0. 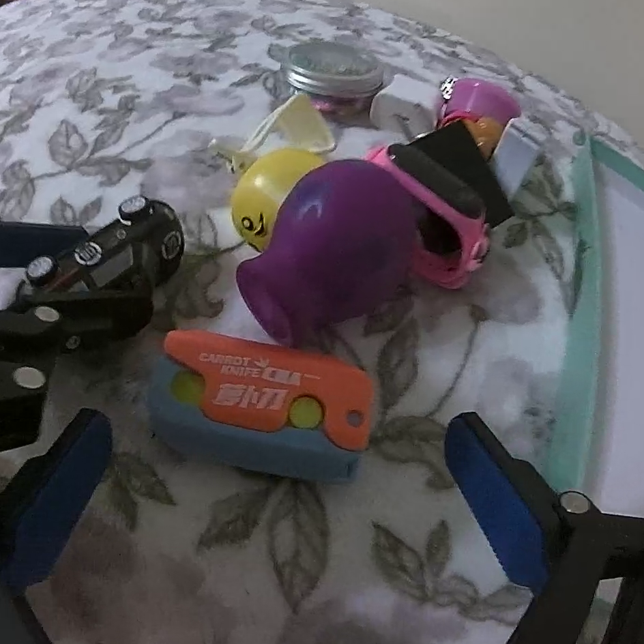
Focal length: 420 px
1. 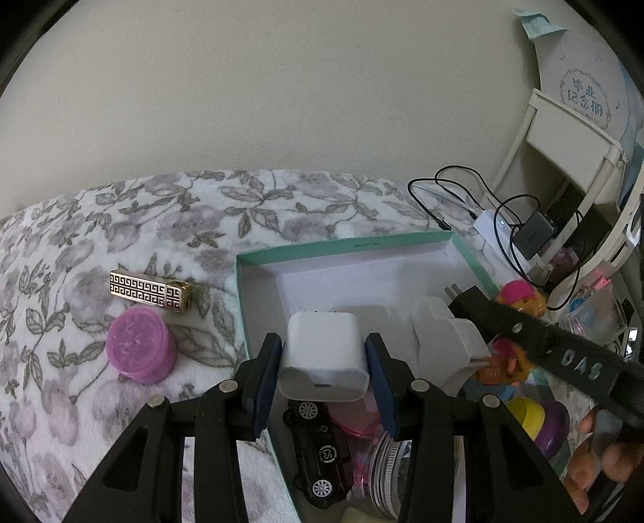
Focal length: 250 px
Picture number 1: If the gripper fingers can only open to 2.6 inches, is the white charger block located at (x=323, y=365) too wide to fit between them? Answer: no
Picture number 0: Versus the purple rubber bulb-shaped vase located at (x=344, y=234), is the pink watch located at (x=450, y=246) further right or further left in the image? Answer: right
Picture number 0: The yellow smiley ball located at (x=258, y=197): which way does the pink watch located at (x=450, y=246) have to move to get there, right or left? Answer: left
